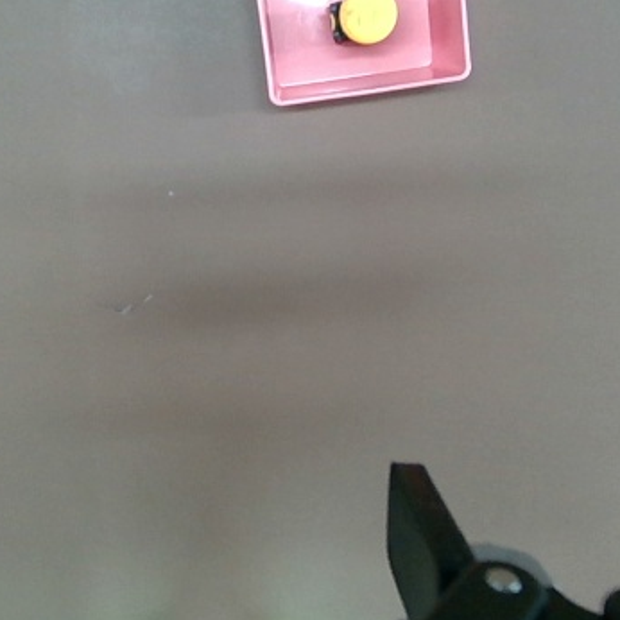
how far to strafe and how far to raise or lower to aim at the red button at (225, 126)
No red button in view, so I can't say.
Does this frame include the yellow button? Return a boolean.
true
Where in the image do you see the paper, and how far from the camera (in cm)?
This photo doesn't show any paper.
